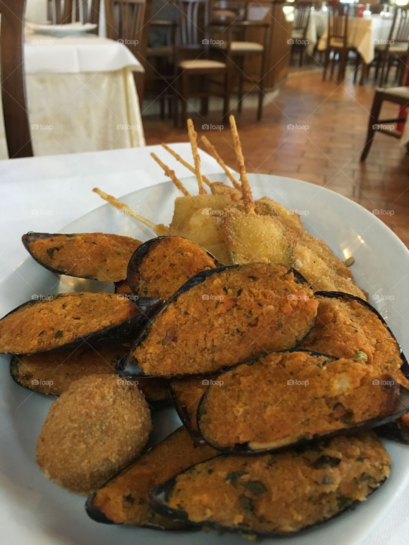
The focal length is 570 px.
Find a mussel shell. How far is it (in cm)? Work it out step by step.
Location: (184, 517)
Edge pixels: (151, 507), (377, 489)
Size in pixels = sqrt((377 - 151)**2 + (507 - 489)**2) = 227 px
True size ~ 6.5 cm
Distance from the camera = focal length * true size / size in pixels = 570 * 6.5 / 227 = 16.3 cm
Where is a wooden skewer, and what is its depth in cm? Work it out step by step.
Location: (242, 169)
Edge pixels: (231, 116), (249, 211)
Size in pixels = sqrt((249 - 231)**2 + (211 - 116)**2) = 97 px
True size ~ 4.9 cm
Distance from the camera = focal length * true size / size in pixels = 570 * 4.9 / 97 = 28.8 cm
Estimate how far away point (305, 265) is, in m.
0.26
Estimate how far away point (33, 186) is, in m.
0.34
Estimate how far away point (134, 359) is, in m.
0.19
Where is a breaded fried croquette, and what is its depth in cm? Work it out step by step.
Location: (93, 432)
Edge pixels: (50, 480), (134, 387)
Size in pixels = sqrt((134 - 50)**2 + (480 - 387)**2) = 125 px
True size ~ 4.0 cm
Distance from the camera = focal length * true size / size in pixels = 570 * 4.0 / 125 = 18.2 cm
